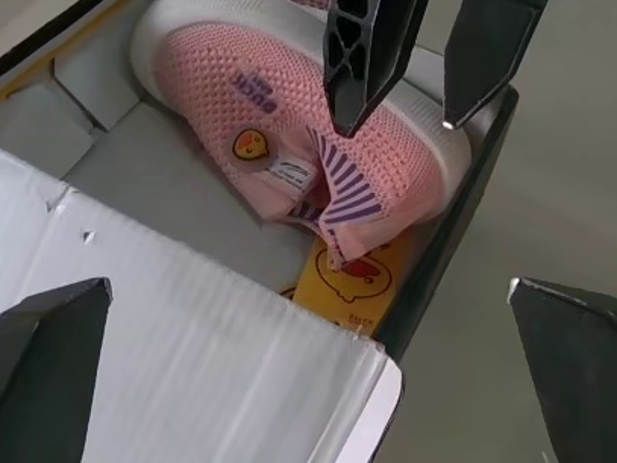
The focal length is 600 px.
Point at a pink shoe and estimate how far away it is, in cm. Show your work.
Position in the image: (229, 55)
Endpoints: (144, 15), (430, 217)
Apparent size = √((430 − 144)² + (217 − 15)²) = 350 px
Real size ≈ 15.3 cm
Distance from the camera = focal length × real size / apparent size = 600 × 15.3 / 350 = 26.2 cm
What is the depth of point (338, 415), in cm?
15.7
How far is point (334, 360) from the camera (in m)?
0.16
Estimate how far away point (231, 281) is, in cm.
16.7
